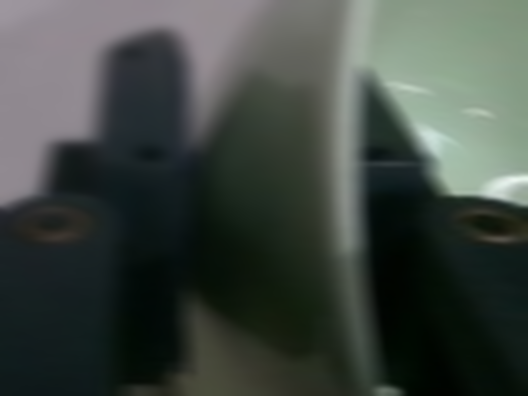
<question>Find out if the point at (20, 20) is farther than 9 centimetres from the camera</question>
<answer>yes</answer>
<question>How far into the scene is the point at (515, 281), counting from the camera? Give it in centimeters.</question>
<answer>6.5</answer>
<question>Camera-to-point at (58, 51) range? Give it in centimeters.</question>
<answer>12.4</answer>
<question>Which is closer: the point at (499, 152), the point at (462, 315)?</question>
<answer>point at (462, 315)</answer>
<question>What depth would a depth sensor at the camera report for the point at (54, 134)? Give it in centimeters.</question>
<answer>12.1</answer>
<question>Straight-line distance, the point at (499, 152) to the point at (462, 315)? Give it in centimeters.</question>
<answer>9.9</answer>
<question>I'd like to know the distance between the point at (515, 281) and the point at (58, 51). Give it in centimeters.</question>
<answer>8.3</answer>
